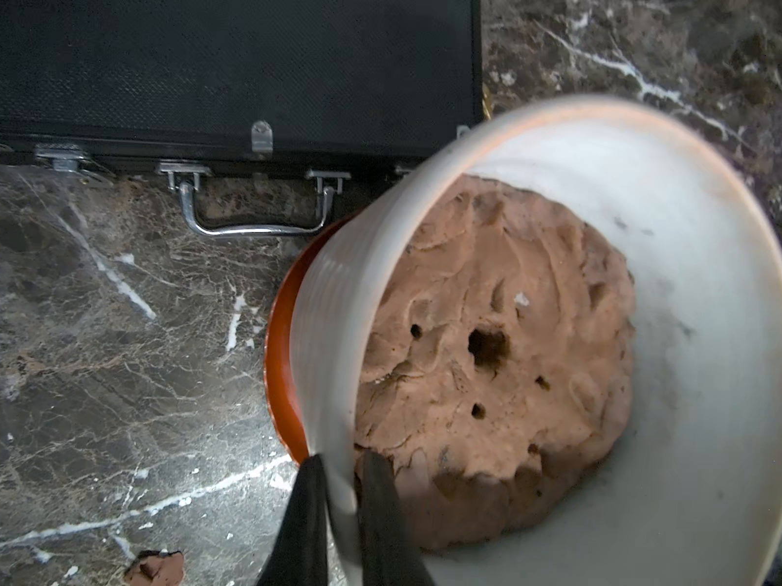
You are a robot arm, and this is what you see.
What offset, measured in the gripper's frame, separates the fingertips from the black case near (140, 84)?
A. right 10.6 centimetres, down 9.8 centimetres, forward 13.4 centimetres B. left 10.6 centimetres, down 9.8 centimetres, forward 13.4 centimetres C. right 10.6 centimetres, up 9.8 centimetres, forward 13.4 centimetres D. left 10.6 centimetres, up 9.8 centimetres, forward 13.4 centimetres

D.

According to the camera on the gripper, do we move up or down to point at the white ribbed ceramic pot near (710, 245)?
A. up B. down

A.

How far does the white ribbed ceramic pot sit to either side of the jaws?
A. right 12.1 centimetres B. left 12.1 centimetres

A.

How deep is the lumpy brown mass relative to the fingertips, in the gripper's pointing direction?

3.4 centimetres

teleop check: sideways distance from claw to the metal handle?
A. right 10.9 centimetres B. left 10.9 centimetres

B.

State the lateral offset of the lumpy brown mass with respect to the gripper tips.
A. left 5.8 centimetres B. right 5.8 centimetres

B.

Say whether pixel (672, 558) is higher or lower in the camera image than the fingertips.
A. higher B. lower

B.

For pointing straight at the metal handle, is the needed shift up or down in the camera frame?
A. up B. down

A.

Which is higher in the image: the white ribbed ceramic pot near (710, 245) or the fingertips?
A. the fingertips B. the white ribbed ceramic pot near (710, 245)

B.

